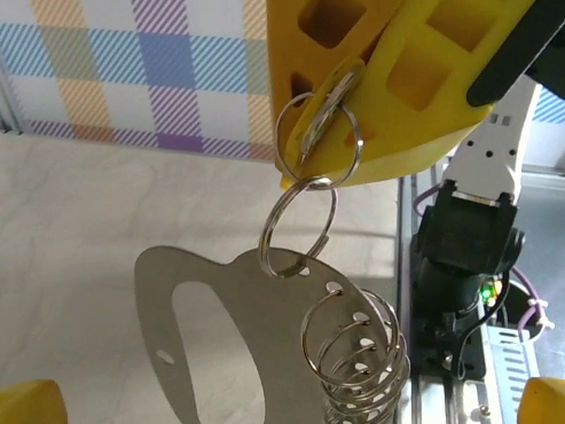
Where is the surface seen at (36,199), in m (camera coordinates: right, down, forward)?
(-0.353, -0.017, 0.646)

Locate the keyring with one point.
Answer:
[275,335]

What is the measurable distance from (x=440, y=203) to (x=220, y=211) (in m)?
0.32

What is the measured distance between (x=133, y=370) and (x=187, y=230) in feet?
0.69

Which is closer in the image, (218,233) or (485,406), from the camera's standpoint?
(485,406)

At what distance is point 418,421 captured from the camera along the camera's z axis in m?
0.39

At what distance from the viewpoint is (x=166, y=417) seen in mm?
390

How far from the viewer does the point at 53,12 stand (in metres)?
0.74

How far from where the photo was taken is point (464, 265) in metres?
0.40

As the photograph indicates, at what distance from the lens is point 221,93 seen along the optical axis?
76.1 centimetres

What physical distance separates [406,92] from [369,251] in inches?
19.13

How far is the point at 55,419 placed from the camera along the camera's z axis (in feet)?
0.29

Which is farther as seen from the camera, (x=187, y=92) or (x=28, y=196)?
(x=187, y=92)

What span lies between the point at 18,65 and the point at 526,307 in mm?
882

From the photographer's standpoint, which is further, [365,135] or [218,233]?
[218,233]

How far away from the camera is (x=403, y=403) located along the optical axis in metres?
0.40

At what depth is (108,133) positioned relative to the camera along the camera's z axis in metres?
0.86

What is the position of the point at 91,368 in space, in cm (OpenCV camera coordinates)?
(-18.6, 15.2, 42.9)
